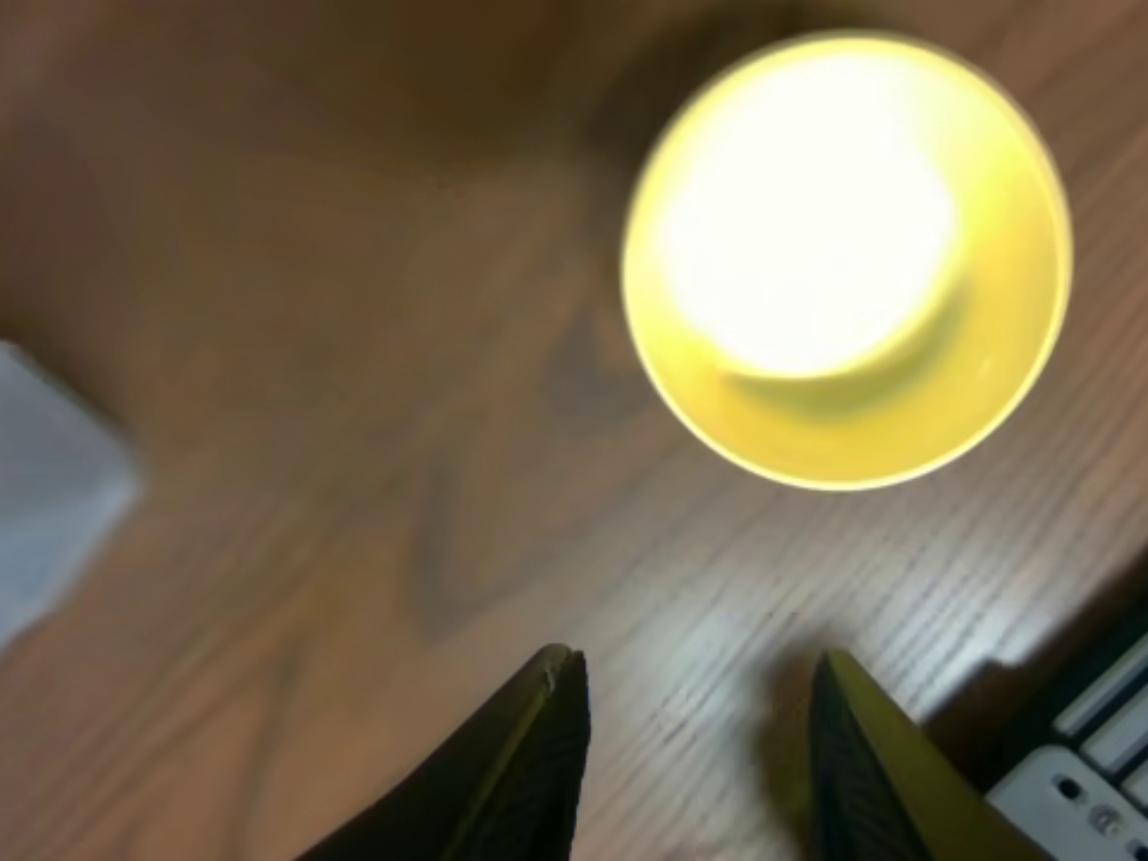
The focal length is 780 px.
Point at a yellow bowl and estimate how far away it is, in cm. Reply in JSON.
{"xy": [847, 247], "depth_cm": 25.0}
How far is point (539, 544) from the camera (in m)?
0.27
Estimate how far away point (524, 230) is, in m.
0.26
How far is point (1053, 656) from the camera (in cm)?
27.3
